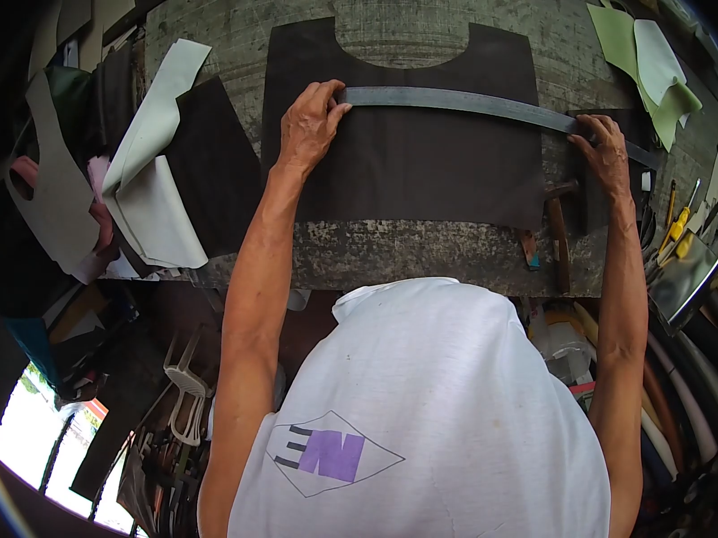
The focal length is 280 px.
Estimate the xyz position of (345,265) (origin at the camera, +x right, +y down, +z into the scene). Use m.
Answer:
(-0.024, -0.006, 0.503)

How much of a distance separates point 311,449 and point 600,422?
309 mm

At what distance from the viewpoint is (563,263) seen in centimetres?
41.3

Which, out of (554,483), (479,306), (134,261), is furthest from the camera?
(134,261)

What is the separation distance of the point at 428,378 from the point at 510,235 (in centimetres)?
32.9

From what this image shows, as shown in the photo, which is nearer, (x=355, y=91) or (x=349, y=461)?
(x=349, y=461)

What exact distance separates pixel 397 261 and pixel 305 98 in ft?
1.025

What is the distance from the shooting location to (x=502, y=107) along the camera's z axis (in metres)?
0.304

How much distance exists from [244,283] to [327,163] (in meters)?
0.223

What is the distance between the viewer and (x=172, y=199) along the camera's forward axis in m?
0.432

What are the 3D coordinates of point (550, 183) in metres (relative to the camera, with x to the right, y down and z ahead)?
(0.313, -0.147, 0.359)

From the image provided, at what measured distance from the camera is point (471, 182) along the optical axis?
38.9 cm

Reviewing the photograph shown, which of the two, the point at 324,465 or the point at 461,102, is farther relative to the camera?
the point at 461,102

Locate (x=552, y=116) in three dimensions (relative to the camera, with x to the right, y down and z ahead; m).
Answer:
(0.287, -0.236, 0.292)

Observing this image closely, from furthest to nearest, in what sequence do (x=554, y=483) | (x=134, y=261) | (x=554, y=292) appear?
1. (x=134, y=261)
2. (x=554, y=292)
3. (x=554, y=483)

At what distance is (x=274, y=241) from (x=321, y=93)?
195 mm

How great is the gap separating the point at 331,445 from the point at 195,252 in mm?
467

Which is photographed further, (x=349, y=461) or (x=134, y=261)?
(x=134, y=261)

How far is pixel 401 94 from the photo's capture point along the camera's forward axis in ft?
1.068

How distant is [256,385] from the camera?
0.813 ft

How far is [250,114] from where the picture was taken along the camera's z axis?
36.1 cm

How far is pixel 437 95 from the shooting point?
316 millimetres

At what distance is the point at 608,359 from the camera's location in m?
0.234
